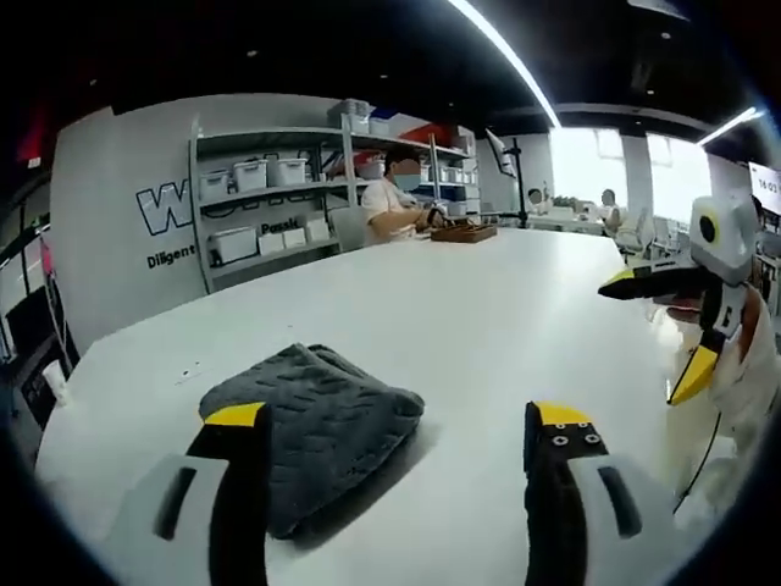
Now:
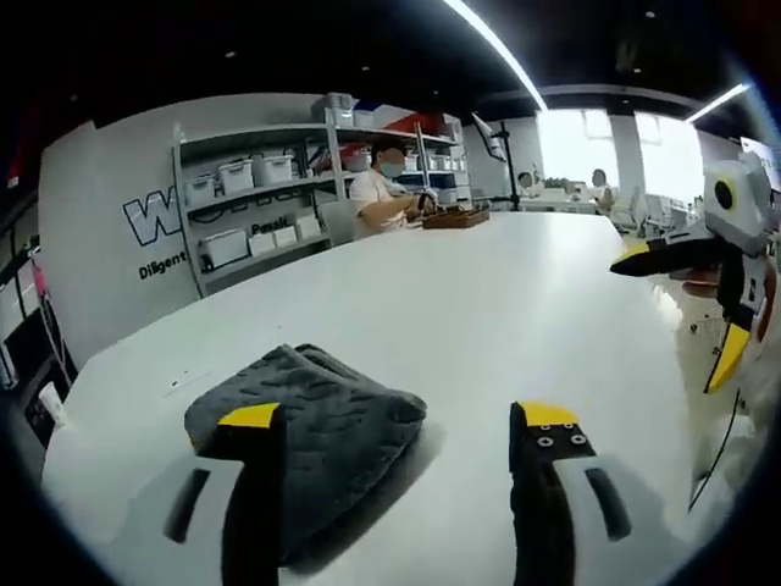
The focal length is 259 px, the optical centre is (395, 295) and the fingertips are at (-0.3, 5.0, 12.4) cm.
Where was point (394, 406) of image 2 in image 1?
[397, 401]
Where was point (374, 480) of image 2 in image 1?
[375, 464]
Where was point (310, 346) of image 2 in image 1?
[321, 346]
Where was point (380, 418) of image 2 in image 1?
[385, 411]
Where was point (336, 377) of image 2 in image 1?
[345, 375]
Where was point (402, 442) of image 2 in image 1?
[401, 433]
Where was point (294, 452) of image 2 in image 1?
[307, 437]
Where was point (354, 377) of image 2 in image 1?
[361, 376]
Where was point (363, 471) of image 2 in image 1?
[367, 455]
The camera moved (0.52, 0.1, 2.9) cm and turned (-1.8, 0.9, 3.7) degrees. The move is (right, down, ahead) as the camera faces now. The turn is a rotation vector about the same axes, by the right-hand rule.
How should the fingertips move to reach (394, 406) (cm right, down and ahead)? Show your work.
Same point in image 1: (397, 401)
Lens distortion: small
Corrected for the turn = (397, 401) rotated by (1.8, -0.9, -3.7) degrees = (399, 391)
Disparity in y = 391 - 406 = -15 px
Pixels from centre = 391 - 295 = 96 px
Depth = (focal length * move down - pixels from centre * move ahead) / disparity = (259 * 0.1 - 96 * 2.9) / (-15) = (25.9 - 278.4) / (-15) = -252.5 / (-15) = 16.8 cm
Right of the camera ≈ -0.1 cm
Down from the camera ≈ 7.7 cm
Offset = (right, down, depth) - fingertips = (-0.1, 7.7, 16.8) - (-0.3, 5.0, 12.4) = (0.2, 2.7, 4.4) cm
Between the fingers? no
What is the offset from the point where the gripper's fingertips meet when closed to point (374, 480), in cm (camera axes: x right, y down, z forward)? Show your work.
Same point in image 1: (375, 464)
Lens distortion: too large to triangulate
Estimated depth ≈ 13.3 cm
Right of the camera ≈ -1.4 cm
Down from the camera ≈ 11.7 cm
Offset = (right, down, depth) - fingertips = (-1.4, 11.7, 13.3) - (-0.3, 5.0, 12.4) = (-1.1, 6.7, 0.9) cm
Between the fingers? no
